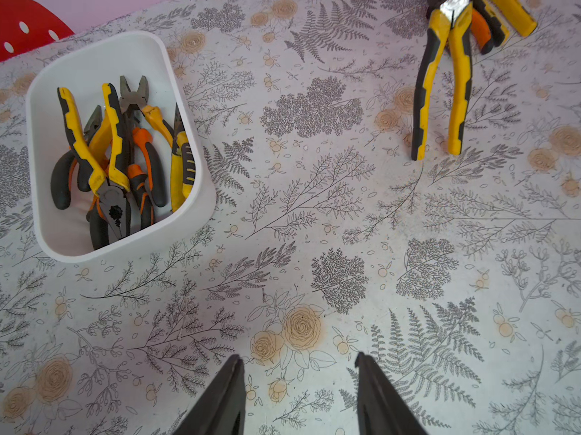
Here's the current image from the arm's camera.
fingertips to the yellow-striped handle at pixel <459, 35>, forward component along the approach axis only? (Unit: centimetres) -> 17.3 cm
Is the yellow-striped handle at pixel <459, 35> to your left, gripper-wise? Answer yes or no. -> No
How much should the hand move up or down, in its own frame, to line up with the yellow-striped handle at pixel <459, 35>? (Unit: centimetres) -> Up by 12.7 cm
